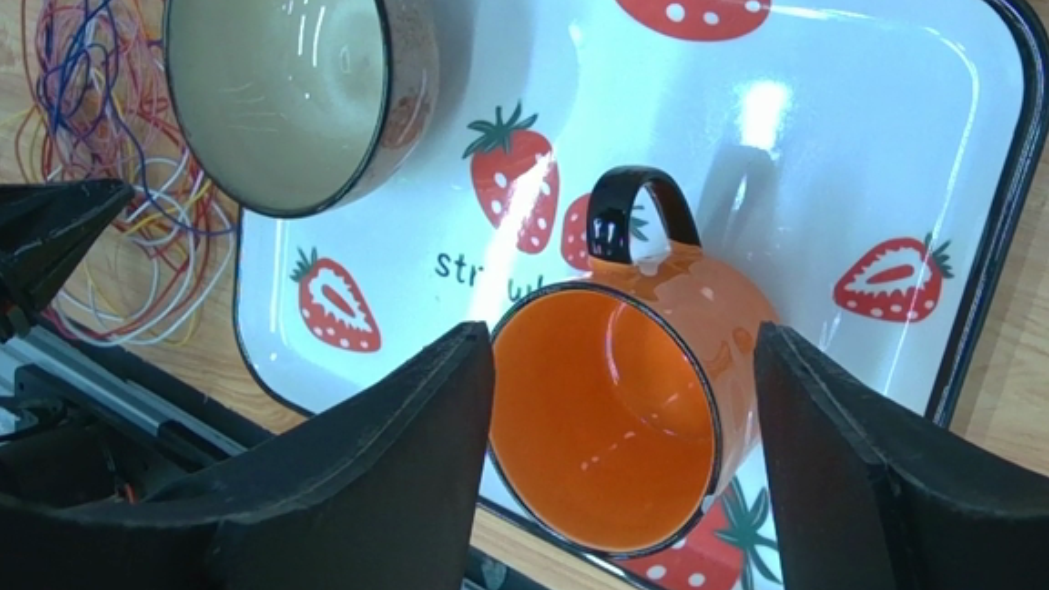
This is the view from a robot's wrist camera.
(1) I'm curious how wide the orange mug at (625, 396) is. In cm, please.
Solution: ~8.4 cm
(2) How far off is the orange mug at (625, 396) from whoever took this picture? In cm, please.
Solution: ~32.5 cm
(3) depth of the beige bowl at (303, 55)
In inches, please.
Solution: ~14.2 in
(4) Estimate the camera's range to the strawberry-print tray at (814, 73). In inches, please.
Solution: ~11.0 in
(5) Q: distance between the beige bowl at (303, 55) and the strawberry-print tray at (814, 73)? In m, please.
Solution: ~0.233 m
